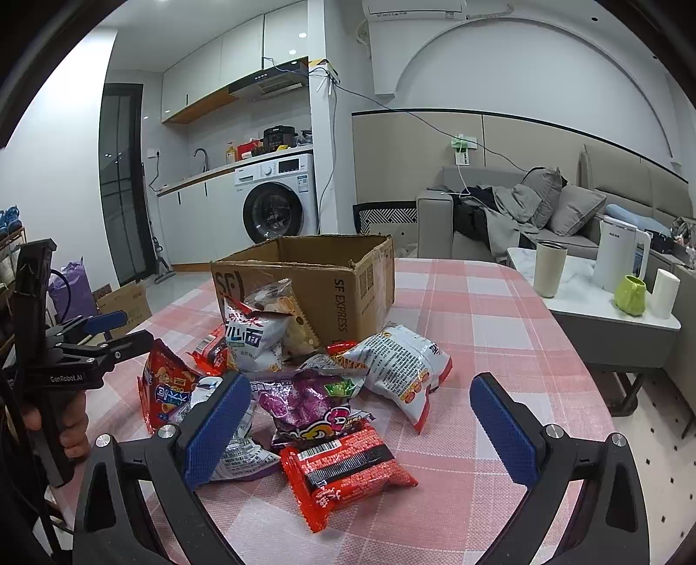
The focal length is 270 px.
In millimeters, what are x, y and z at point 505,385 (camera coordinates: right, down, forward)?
(139, 81, 221)

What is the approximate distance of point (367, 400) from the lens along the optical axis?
0.737ft

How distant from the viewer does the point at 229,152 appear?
2.068 m

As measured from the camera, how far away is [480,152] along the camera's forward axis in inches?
66.75

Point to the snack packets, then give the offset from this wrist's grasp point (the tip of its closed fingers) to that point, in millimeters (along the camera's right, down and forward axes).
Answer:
[331, 391], offset (-21, 24, 41)

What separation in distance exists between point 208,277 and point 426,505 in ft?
8.179

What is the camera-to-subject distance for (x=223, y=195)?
184.8 centimetres

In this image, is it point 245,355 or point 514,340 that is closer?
point 245,355

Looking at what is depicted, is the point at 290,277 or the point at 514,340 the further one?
the point at 514,340

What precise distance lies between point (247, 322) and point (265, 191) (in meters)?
1.751

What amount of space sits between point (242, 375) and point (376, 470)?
10.2 cm

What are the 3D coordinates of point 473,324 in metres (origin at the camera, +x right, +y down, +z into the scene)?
(0.147, 0.030, 0.325)

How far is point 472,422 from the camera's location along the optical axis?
7.45 inches

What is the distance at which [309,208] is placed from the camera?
1.697 m

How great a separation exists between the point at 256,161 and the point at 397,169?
43.47 inches

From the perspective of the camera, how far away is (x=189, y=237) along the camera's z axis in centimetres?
213.8

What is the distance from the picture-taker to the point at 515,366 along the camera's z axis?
9.54 inches
